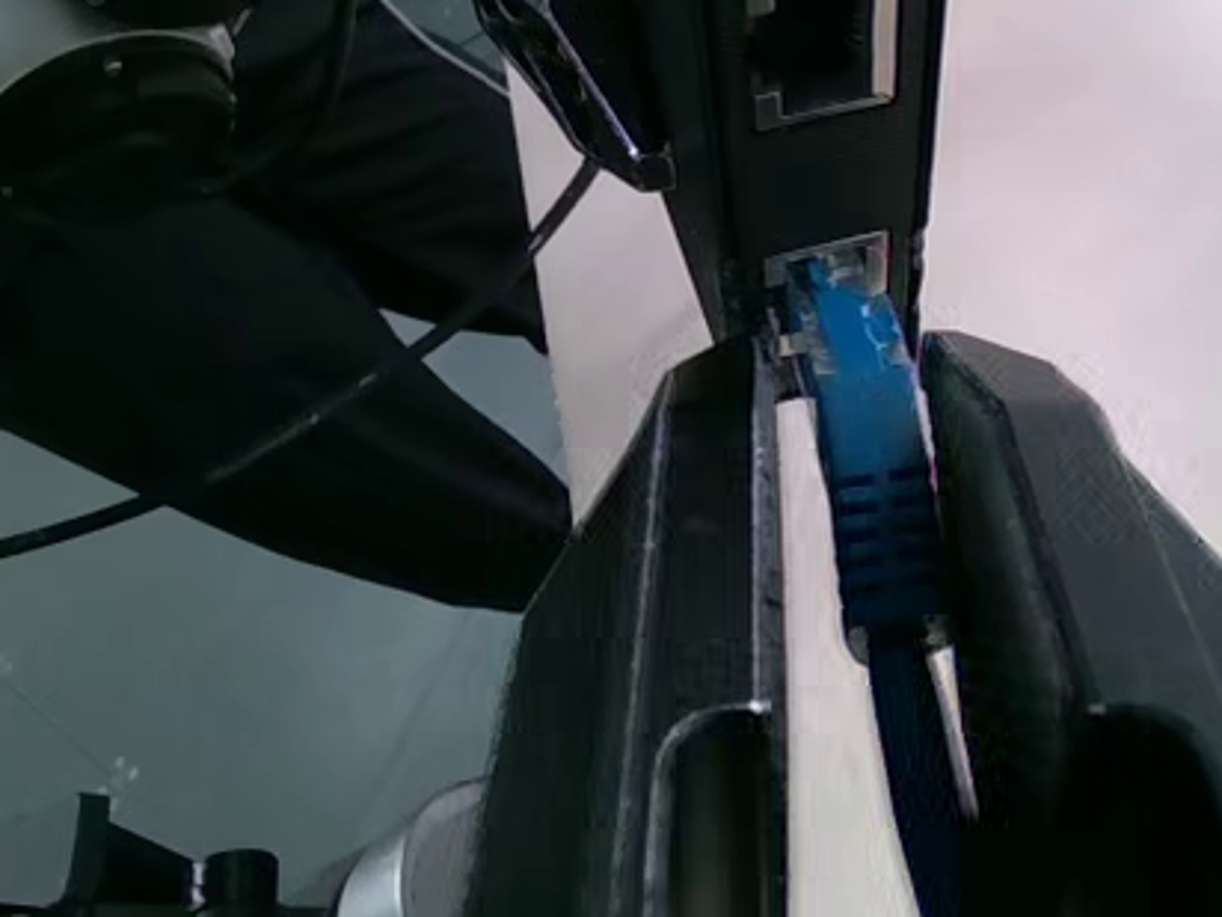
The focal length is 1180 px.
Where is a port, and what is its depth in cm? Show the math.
Pixel: (820, 16)
Edges: (745, 54), (896, 22)
Size in the image = √((896 - 745)² + (54 - 22)²) = 154 px
Real size ≈ 1.2 cm
Distance = focal length · real size / size in the image = 1180 · 1.2 / 154 = 9.2 cm
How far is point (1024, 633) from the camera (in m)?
0.064
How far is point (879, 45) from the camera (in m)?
0.093
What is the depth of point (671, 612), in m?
0.064
